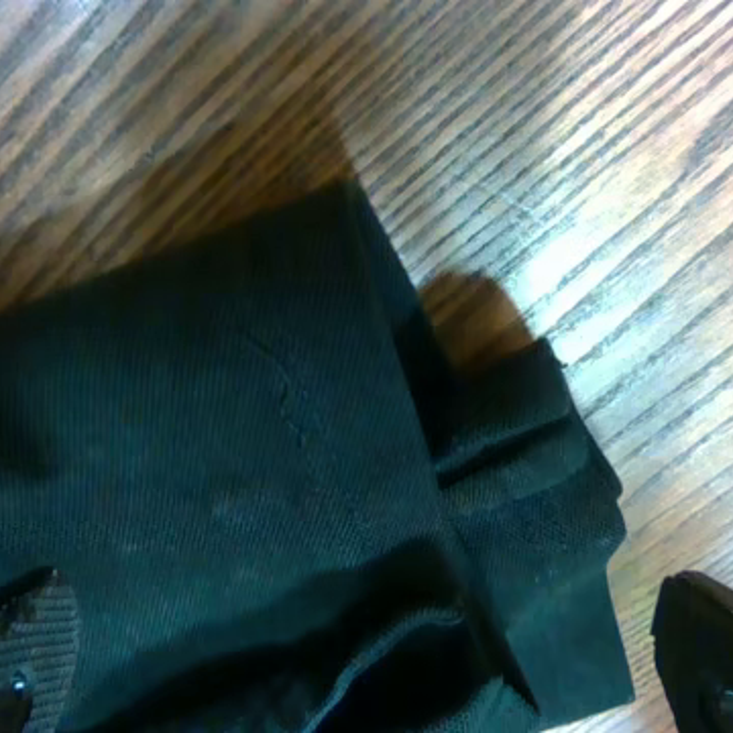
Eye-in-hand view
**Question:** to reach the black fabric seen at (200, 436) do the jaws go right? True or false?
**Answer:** false

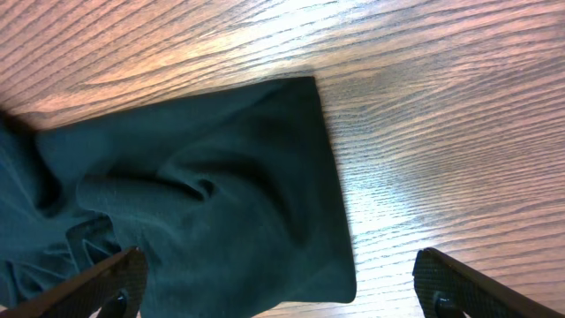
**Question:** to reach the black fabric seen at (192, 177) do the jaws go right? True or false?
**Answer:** false

